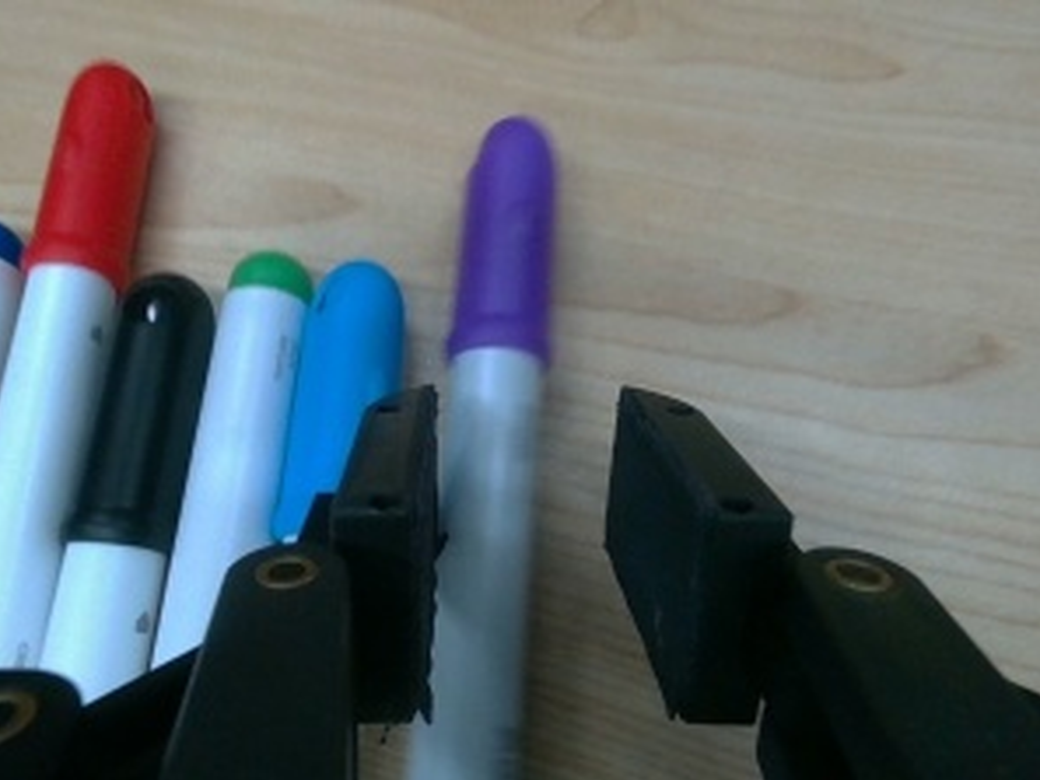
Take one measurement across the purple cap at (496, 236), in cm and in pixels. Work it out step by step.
Physical size ~ 1.5 cm
Edge pixels: (465, 234), (552, 241)
Size in the image = sqrt((552 - 465)**2 + (241 - 234)**2) = 87 px
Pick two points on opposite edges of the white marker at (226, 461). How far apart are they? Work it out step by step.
Physical size ~ 1.3 cm
Edge pixels: (195, 455), (277, 471)
Size in the image = sqrt((277 - 195)**2 + (471 - 455)**2) = 84 px
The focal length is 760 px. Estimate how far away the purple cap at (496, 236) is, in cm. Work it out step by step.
Distance from the camera = focal length * physical size / size in the image = 760 * 1.5 / 87 = 13.1 cm
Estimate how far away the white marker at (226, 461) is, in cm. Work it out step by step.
Distance from the camera = focal length * physical size / size in the image = 760 * 1.3 / 84 = 11.8 cm
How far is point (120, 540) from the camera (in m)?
0.112
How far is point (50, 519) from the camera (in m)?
0.116
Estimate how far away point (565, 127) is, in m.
0.150
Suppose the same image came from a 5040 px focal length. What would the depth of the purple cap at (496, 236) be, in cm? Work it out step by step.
Distance from the camera = focal length * physical size / size in the image = 5040 * 1.5 / 87 = 86.9 cm
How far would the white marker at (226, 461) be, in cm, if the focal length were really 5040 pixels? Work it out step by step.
Distance from the camera = focal length * physical size / size in the image = 5040 * 1.3 / 84 = 78.0 cm
